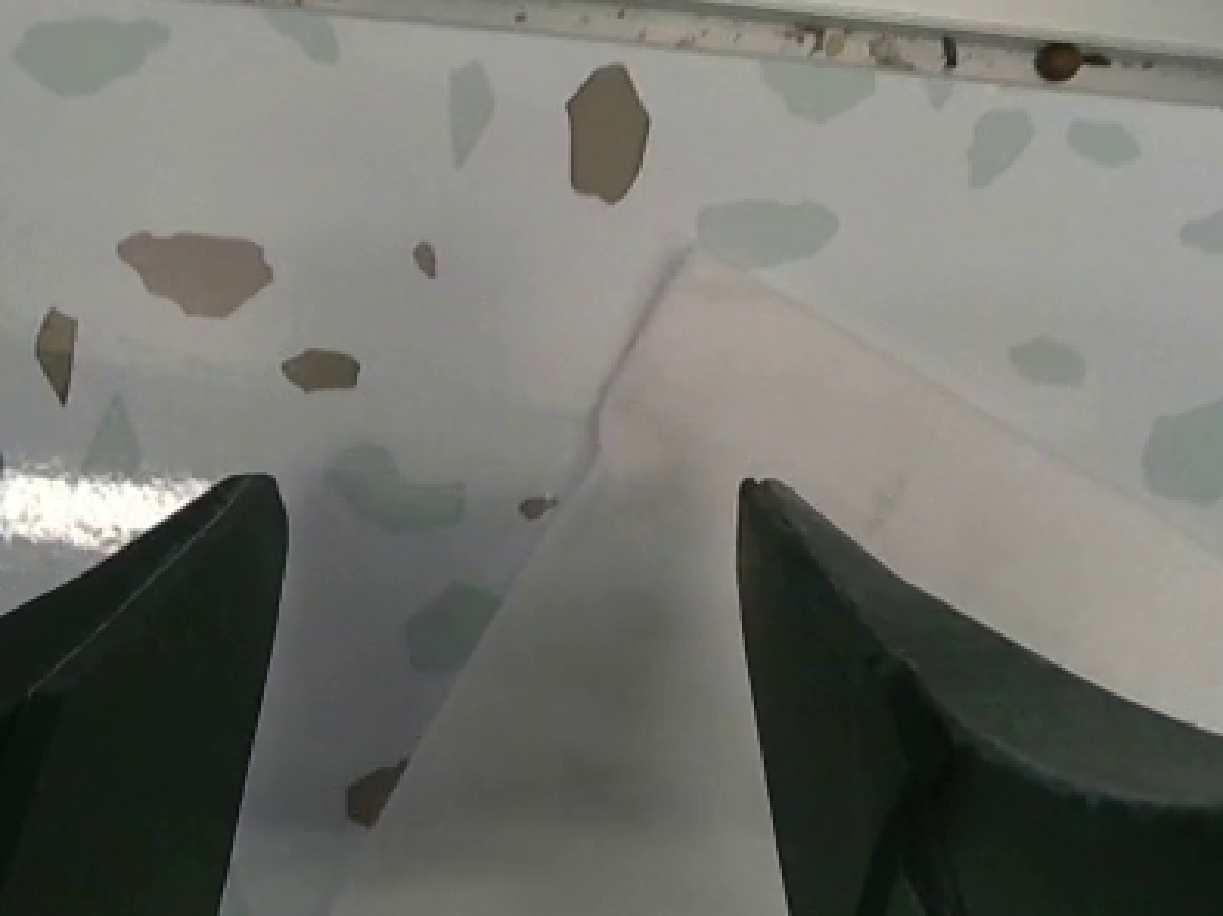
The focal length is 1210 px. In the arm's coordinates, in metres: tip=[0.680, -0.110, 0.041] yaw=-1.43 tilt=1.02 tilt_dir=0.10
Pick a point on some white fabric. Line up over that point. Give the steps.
White fabric: at (569, 874)
Spot straight below the gripper: (499, 504)
Offset right in the picture ~ 0.010 m
Offset up in the picture ~ -0.049 m
Picture right, in the arm's axes = (cos(yaw), sin(yaw)) = (cos(-1.43), sin(-1.43)) = (0.140, -0.990)
Picture up, in the arm's axes = (-sin(yaw), cos(yaw)) = (0.990, 0.140)
Move = offset right * picture right + offset up * picture up = 0.010 * (0.140, -0.990) + (-0.049) * (0.990, 0.140) = (-0.047, -0.017) m
Goal = tip + move = (0.680, -0.110) + (-0.047, -0.017) = (0.633, -0.127) m
Distance to move = sqrt((-0.047)**2 + (-0.017)**2) = 0.050 m
Lined up before moving (within 0.02 m)? 0.050 >= 0.02, so no
